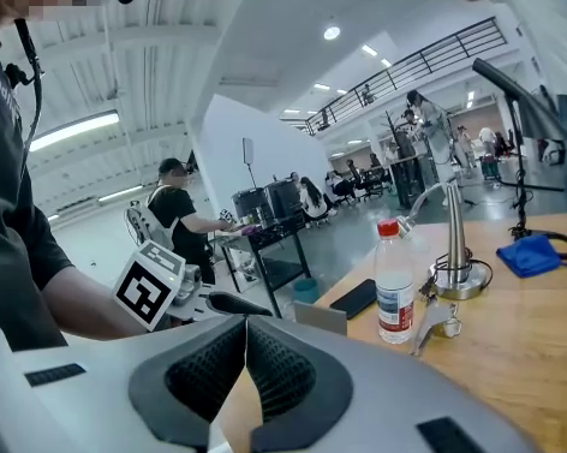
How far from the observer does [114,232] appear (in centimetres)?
321.8

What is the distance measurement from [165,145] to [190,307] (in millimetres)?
4207

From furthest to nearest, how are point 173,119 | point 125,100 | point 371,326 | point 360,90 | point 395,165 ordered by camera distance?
point 360,90, point 395,165, point 173,119, point 125,100, point 371,326

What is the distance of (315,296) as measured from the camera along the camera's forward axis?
60.08 inches

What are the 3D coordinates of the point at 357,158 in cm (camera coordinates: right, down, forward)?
(241.1, -218.4, 562.2)

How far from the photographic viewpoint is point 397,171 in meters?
3.04

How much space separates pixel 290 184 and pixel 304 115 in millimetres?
2939

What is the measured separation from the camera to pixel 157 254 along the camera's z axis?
0.608ft

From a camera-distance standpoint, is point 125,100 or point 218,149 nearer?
point 125,100

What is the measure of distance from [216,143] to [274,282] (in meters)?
2.67

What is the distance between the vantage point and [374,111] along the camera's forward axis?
512.1 cm

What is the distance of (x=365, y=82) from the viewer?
4702 millimetres

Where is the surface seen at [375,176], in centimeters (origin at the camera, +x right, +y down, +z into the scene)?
(254.8, -137.6, 480.1)

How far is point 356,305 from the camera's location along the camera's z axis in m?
0.43

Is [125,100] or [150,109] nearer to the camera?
[125,100]

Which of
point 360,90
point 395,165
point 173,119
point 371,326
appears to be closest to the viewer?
point 371,326

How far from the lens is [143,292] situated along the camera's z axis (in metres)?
0.15

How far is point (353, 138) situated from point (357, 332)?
6508 mm

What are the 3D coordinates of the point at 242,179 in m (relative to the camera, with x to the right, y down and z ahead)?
(-0.758, -0.883, 3.271)

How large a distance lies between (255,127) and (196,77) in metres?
1.83

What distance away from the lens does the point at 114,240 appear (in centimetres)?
320.2

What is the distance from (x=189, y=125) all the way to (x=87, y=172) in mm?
2535

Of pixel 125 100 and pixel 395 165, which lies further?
pixel 395 165
